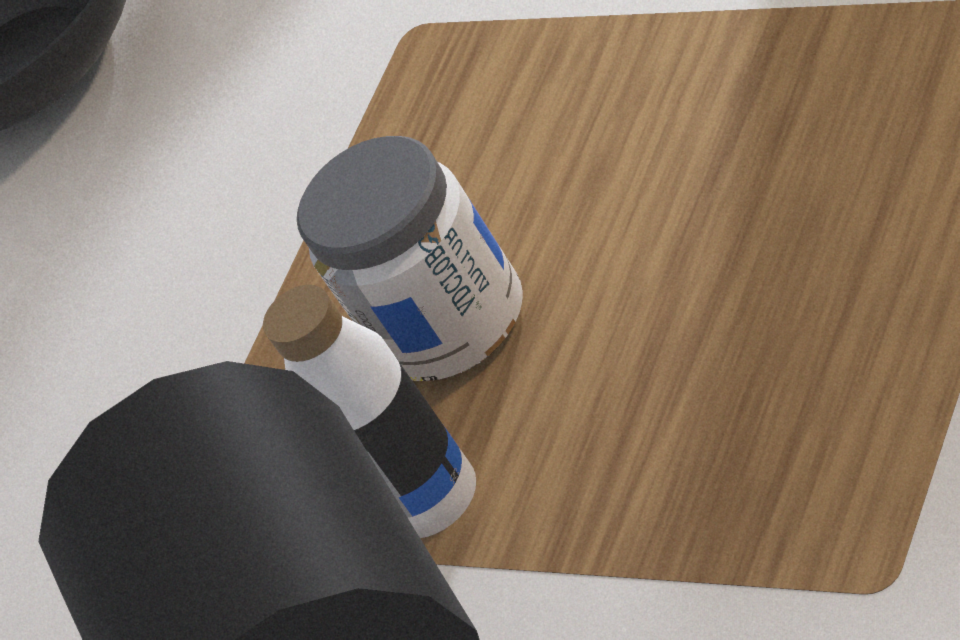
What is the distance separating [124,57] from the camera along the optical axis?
1.632 metres

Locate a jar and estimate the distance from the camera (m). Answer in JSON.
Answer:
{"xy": [409, 256], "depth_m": 1.312}

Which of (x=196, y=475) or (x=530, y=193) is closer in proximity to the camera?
(x=196, y=475)

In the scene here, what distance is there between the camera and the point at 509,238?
1.410m

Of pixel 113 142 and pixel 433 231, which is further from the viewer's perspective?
pixel 113 142

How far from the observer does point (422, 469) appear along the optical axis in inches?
50.64

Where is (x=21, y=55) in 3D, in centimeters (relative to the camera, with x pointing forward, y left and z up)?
(166.6, 25.1, 14.5)

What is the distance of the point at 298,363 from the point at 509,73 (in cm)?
29.1

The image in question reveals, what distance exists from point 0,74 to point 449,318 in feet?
1.416

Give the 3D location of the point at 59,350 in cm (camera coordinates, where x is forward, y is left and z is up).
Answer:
(149.8, 20.7, -1.5)

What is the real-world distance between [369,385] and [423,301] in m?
0.085

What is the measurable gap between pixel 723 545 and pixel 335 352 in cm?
17.6

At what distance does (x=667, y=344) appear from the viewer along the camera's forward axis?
132.4 centimetres

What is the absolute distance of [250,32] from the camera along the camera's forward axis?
159.8cm

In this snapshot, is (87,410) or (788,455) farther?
(87,410)

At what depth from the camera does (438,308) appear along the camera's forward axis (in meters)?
1.331

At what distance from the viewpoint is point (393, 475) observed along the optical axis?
1.282 m

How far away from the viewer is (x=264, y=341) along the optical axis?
4.714ft
